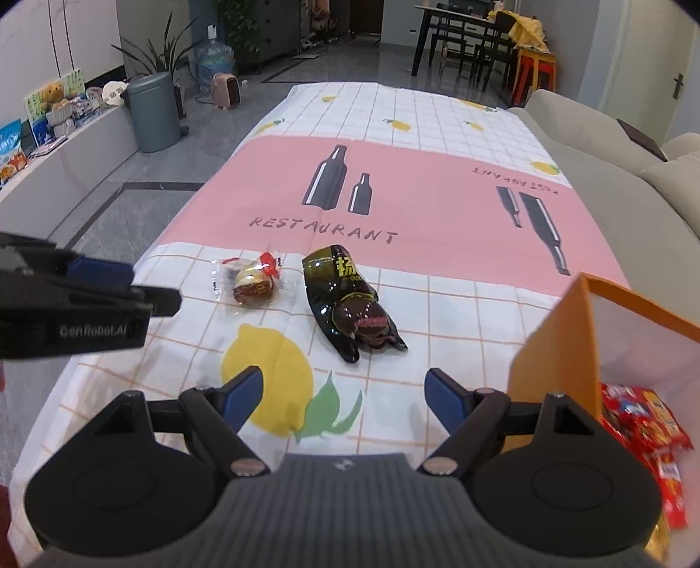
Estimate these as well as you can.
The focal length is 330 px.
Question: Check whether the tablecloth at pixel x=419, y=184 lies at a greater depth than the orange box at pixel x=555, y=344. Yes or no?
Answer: yes

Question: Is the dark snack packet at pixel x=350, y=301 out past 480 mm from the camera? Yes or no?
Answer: no

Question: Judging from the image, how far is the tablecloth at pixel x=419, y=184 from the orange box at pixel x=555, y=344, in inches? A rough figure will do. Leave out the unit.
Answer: 12

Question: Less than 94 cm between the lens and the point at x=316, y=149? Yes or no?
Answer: yes

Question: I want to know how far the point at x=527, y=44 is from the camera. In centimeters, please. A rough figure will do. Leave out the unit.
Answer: 176

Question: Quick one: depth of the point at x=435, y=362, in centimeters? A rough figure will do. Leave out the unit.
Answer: 25

